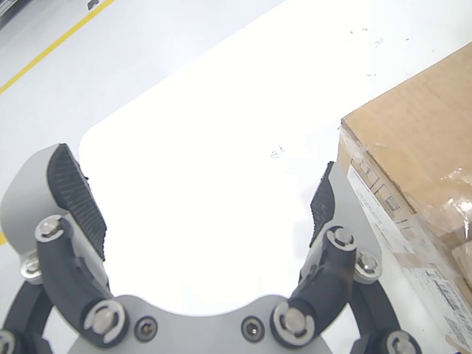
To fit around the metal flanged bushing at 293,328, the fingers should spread 1.0 centimetres.
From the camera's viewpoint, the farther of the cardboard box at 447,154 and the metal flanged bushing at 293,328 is the cardboard box.
